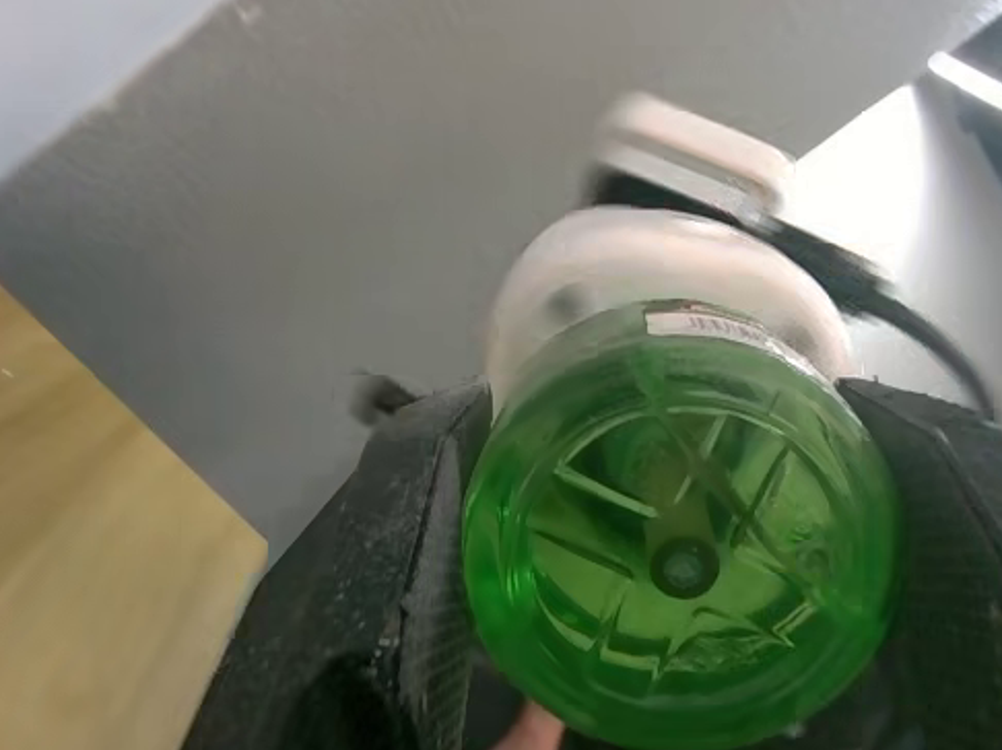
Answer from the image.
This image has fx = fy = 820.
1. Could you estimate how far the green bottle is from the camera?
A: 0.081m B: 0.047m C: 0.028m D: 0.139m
A
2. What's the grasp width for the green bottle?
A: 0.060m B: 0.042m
B
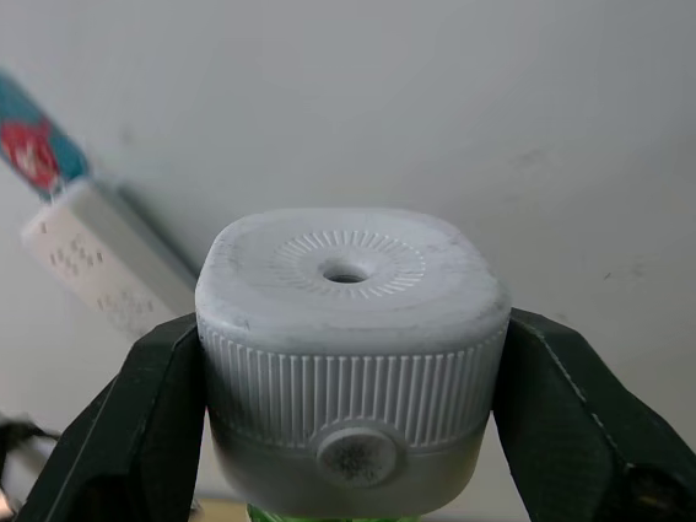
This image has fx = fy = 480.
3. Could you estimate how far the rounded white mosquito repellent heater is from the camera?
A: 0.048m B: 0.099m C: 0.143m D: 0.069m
D
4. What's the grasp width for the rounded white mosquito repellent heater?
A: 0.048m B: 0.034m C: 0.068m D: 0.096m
A
